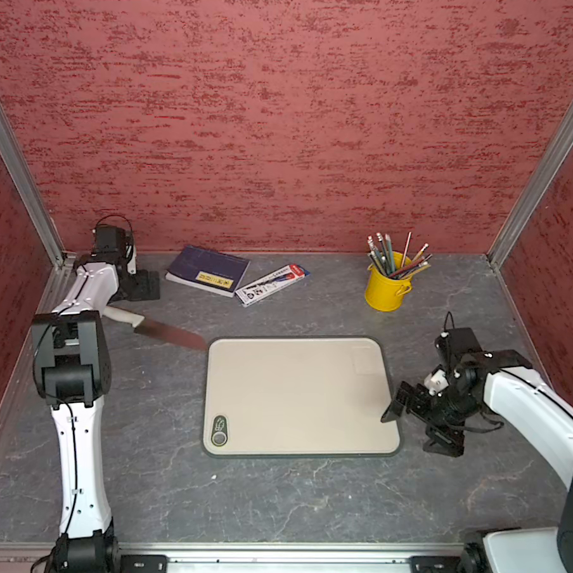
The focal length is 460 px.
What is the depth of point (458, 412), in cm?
73.0
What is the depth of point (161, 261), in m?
1.22
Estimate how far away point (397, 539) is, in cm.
80.1
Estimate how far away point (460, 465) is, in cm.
88.5
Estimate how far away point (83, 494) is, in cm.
65.8
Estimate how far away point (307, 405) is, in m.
0.95
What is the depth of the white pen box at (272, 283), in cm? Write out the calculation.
Endpoints: (240, 299), (304, 267)
Real size ~ 18.8 cm
Size in the image = sqrt((304 - 240)**2 + (299 - 267)**2) = 72 px
Distance = focal length * real size / size in the image = 460 * 18.8 / 72 = 120.1 cm
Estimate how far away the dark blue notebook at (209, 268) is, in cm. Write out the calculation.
Endpoints: (176, 256), (242, 279)
Real size ~ 18.9 cm
Size in the image = sqrt((242 - 176)**2 + (279 - 256)**2) = 70 px
Distance = focal length * real size / size in the image = 460 * 18.9 / 70 = 124.2 cm
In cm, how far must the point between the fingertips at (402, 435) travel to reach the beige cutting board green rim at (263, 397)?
28.2
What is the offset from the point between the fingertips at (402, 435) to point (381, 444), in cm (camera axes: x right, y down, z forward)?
-2.6, 3.3, 4.9
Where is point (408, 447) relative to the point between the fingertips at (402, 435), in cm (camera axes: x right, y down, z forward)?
2.8, 4.0, 5.4
